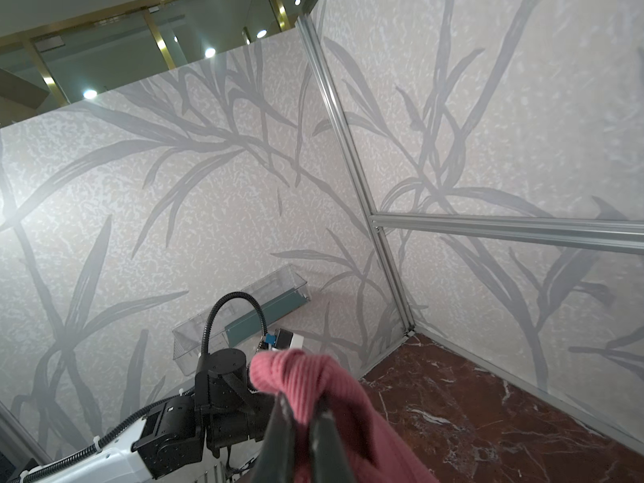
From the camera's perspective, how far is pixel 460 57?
482mm

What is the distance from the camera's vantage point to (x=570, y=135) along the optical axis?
1.362ft

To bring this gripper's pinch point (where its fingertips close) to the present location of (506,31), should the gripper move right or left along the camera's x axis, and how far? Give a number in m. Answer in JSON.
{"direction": "right", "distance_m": 0.272}

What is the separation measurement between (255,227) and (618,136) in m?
0.674

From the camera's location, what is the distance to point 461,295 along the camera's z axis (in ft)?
2.437

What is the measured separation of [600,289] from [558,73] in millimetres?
323

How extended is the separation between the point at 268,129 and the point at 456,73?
445 mm

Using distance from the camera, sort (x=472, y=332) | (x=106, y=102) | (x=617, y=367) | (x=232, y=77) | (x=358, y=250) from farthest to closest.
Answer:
(x=358, y=250) → (x=472, y=332) → (x=232, y=77) → (x=106, y=102) → (x=617, y=367)

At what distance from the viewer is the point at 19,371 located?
1.782 ft

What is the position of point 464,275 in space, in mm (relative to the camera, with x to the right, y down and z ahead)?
(347, 80, 704)

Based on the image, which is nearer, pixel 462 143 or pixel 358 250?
pixel 462 143

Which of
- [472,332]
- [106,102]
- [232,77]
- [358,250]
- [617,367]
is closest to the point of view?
[617,367]

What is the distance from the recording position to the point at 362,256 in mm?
910

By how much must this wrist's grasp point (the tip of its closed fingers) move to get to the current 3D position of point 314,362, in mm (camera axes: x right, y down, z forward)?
(7, -15, -6)

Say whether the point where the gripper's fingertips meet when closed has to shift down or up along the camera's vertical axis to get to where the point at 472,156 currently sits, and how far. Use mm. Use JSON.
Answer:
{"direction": "up", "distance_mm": 202}

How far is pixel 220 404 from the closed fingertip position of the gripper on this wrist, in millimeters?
339

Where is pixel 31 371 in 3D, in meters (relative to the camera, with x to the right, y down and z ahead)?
(-0.657, 0.274, 0.552)

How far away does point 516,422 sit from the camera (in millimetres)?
605

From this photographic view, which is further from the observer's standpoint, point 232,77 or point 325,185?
point 325,185

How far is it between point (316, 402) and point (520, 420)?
2.412 ft

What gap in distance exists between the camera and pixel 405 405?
72.3 cm

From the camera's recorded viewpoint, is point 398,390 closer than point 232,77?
No

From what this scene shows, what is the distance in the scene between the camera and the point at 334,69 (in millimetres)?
737

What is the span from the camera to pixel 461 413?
0.660 meters

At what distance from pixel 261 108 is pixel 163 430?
68.1 cm

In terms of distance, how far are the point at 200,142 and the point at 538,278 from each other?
0.781m

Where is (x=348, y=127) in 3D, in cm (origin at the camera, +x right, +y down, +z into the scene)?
(7.3, -31.0, 80.1)
